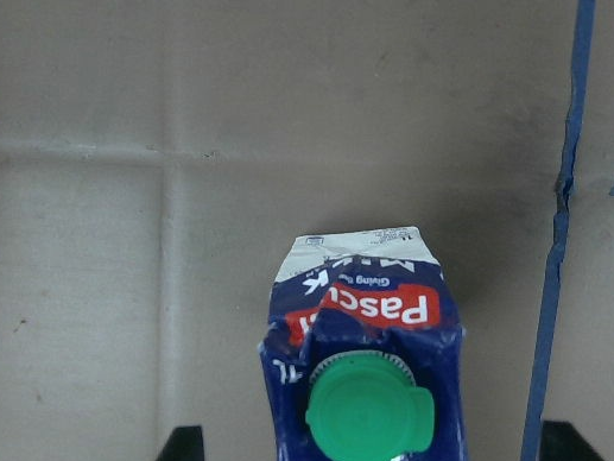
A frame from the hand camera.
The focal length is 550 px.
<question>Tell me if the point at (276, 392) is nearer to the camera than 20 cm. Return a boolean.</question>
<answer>true</answer>
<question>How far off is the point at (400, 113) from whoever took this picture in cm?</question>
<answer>Roughly 32.5 cm from the viewpoint.</answer>
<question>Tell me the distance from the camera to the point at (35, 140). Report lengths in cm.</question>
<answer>That's 34.3 cm.</answer>
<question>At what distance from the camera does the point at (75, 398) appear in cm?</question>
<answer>About 36.5 cm from the camera.</answer>
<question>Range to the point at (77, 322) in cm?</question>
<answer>Close to 35.8 cm.</answer>
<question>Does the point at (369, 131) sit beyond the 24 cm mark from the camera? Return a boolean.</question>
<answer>true</answer>
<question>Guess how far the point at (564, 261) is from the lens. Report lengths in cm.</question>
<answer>33.1 cm.</answer>
